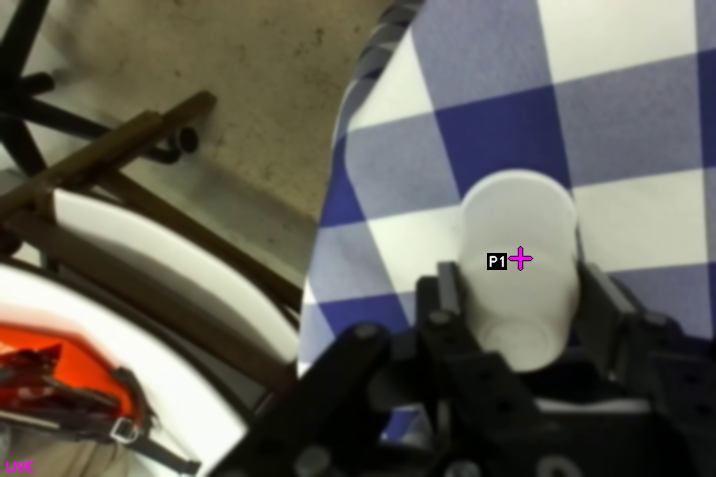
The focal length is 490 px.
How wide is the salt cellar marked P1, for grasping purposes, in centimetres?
3.8cm
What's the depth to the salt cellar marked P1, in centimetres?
15.4cm
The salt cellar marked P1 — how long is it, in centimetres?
7.6cm
